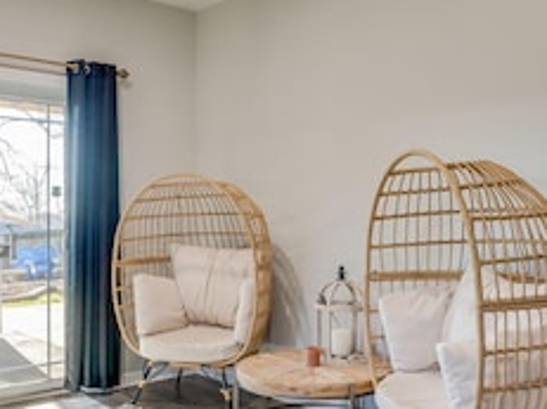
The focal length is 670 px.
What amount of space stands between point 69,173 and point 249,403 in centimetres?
188

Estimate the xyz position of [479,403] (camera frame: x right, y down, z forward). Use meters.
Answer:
(0.72, 0.69, 2.29)

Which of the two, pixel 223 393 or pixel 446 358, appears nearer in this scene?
pixel 446 358

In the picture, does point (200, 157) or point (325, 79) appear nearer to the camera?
point (325, 79)

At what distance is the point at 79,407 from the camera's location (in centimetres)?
402

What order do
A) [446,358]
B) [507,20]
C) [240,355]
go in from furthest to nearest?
[240,355]
[507,20]
[446,358]

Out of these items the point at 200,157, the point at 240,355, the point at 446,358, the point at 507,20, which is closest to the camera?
the point at 446,358

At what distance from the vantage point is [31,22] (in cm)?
419

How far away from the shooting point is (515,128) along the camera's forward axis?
3.02 m

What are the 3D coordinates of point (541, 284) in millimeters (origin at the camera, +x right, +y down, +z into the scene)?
(1090, 331, 2702)

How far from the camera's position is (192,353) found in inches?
148

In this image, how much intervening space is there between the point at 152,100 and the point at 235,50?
0.69m

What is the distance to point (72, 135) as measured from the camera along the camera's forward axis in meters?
4.32

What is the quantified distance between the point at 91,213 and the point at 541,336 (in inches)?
115

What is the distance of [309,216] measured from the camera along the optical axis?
413 centimetres

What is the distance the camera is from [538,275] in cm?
282

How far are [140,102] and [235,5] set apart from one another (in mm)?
942

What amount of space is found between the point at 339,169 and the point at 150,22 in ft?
6.13

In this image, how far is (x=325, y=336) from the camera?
12.7 feet

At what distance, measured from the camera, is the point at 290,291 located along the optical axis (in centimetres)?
423

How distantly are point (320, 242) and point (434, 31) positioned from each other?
4.55 feet

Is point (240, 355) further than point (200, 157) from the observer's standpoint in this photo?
No

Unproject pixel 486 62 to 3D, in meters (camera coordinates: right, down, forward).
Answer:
(1.00, -0.66, 3.13)
